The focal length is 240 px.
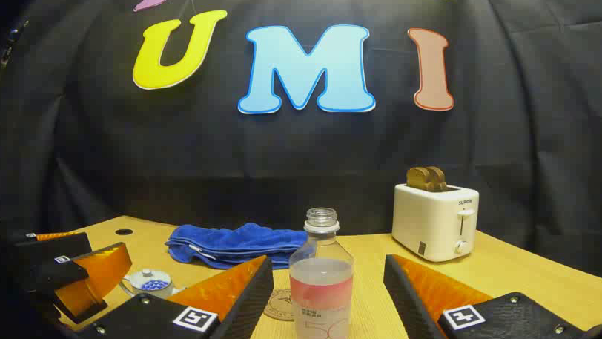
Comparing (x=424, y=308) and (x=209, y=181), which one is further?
(x=209, y=181)

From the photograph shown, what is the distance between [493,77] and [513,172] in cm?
38.0

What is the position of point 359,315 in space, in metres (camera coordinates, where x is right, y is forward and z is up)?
(0.075, 0.269, -0.235)

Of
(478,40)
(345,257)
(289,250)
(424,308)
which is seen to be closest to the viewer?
(424,308)

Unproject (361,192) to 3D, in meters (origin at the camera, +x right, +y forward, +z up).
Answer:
(0.157, 0.606, -0.069)

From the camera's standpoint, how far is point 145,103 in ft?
1.99

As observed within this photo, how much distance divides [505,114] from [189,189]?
1042 mm

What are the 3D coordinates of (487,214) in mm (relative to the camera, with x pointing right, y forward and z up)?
(569, 560, -168)

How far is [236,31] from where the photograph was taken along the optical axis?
0.61m

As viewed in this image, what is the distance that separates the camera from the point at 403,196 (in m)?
0.52

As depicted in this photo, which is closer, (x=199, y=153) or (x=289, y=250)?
(x=289, y=250)

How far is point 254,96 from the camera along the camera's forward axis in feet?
1.99

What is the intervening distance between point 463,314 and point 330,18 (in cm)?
80.4

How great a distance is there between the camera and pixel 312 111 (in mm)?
600

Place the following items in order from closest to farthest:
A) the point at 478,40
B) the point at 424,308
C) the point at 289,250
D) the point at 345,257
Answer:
the point at 424,308 → the point at 345,257 → the point at 289,250 → the point at 478,40

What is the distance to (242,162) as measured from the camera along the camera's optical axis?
24.31 inches

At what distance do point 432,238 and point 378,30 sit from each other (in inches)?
26.68

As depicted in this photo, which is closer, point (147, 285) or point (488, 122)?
point (147, 285)

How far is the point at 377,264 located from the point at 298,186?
0.965ft

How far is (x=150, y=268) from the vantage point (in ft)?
1.25

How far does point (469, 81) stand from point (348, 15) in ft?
1.52

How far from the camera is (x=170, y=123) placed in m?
0.62

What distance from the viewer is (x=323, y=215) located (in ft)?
0.66
